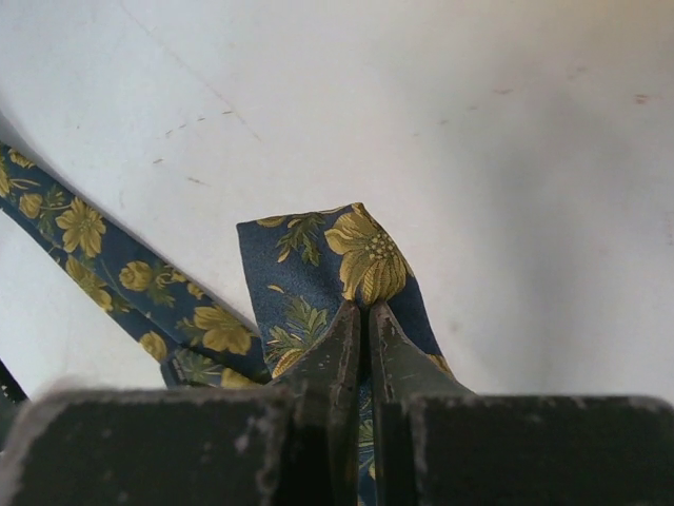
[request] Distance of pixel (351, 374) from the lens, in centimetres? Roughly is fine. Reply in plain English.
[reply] The distance between the lens and pixel (351, 374) is 9 cm.
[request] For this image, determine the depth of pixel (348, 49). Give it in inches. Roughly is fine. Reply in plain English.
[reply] In this image, the depth of pixel (348, 49) is roughly 9 in.
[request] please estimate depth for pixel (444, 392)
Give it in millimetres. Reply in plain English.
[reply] Pixel (444, 392) sits 74 mm from the camera.
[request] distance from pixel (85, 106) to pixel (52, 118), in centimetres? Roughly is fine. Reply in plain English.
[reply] In the real scene, pixel (85, 106) and pixel (52, 118) are separated by 3 cm, point to point.
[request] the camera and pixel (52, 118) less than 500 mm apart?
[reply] yes
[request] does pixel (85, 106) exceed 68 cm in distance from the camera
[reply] no
